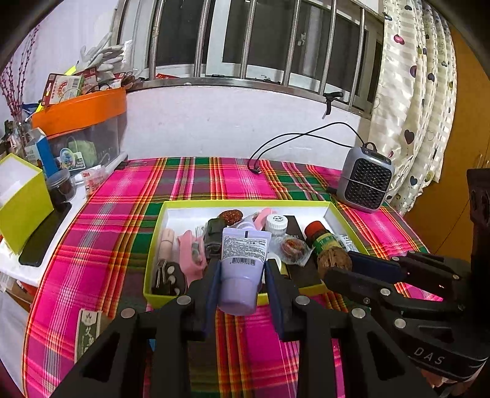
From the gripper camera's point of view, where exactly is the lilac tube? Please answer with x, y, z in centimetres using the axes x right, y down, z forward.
-0.1, 3.3, 10.8
